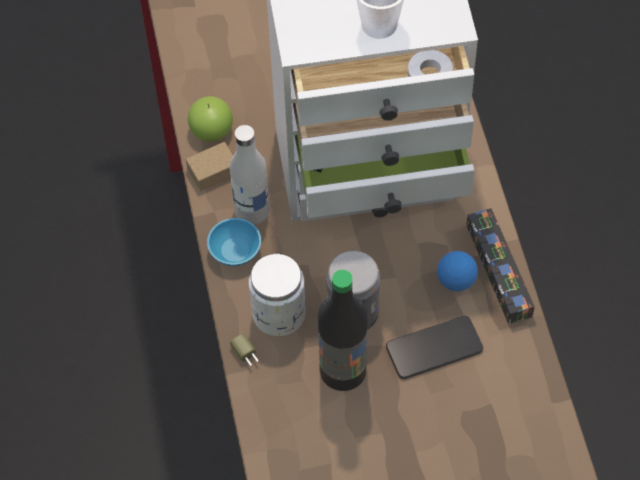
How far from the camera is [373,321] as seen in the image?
2587mm

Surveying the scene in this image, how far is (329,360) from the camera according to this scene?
2.465 metres

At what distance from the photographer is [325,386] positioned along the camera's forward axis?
2.550 metres

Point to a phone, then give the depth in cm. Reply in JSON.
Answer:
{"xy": [434, 347], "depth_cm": 257.4}

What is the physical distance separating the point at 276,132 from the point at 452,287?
44.8 cm

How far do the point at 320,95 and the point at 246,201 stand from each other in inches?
14.75

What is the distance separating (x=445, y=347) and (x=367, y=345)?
0.416 ft

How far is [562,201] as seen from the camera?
383.2cm

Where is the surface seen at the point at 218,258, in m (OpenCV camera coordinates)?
(-0.170, 0.031, 2.658)

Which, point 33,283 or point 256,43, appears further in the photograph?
point 33,283

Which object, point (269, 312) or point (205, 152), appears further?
point (205, 152)

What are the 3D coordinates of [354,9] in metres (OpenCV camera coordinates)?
(0.052, -0.347, 2.389)

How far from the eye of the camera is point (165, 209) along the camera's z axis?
3.839 m

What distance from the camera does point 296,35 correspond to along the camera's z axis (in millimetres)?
2366

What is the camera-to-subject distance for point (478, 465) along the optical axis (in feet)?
8.124

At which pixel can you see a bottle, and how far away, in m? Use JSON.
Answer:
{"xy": [342, 335], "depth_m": 2.383}

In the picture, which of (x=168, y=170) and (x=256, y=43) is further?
(x=168, y=170)

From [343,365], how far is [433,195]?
0.303 meters

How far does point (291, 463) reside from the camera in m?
2.483
